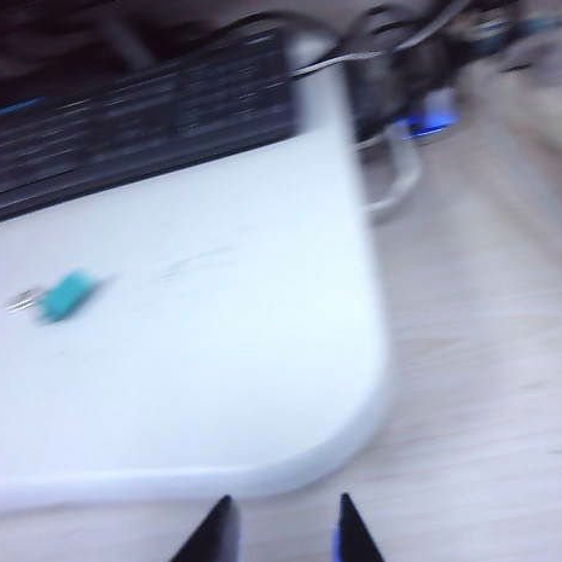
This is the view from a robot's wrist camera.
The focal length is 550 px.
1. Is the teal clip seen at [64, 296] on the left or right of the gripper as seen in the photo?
left
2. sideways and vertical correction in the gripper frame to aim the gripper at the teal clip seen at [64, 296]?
left: 0.129 m, down: 0.062 m
